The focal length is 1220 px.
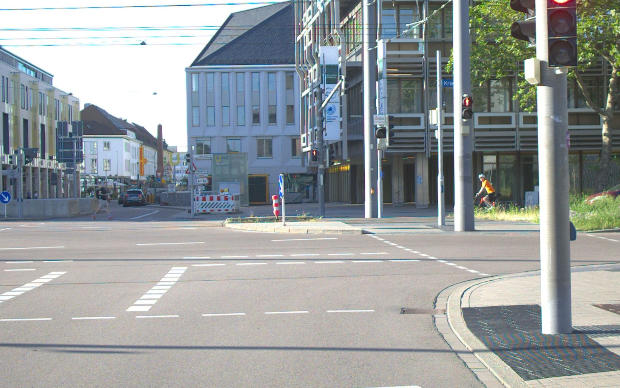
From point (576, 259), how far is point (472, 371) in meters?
12.8

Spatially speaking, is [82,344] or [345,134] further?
[345,134]

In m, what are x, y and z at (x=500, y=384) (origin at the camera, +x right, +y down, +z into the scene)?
(1.40, 1.40, 8.97)

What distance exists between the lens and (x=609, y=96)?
67.7 metres

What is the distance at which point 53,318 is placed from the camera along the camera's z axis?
12.9 m

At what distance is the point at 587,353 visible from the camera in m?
10.2

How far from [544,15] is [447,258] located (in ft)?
140

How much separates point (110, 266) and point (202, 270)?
1838 mm

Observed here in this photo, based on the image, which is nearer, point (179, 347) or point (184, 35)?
point (179, 347)

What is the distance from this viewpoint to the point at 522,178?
7545 cm

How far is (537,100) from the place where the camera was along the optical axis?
62.3 meters

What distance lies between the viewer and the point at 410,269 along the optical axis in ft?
64.4

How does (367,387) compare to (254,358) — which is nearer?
(367,387)

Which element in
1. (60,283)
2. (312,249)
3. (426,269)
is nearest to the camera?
(60,283)

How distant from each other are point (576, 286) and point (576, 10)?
4318cm

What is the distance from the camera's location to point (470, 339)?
11340 mm

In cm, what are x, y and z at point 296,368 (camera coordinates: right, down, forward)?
(-11, 138, 964)

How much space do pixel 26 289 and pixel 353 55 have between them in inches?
2028

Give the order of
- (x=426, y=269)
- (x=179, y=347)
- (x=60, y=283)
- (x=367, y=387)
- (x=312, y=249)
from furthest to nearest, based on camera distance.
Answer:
(x=312, y=249) → (x=426, y=269) → (x=60, y=283) → (x=179, y=347) → (x=367, y=387)

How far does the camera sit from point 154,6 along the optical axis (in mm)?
36939

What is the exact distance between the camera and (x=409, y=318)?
13.0 meters

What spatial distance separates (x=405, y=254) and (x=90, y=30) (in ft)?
47.0

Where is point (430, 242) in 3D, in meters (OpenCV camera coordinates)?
(2.55, 1.03, 25.76)
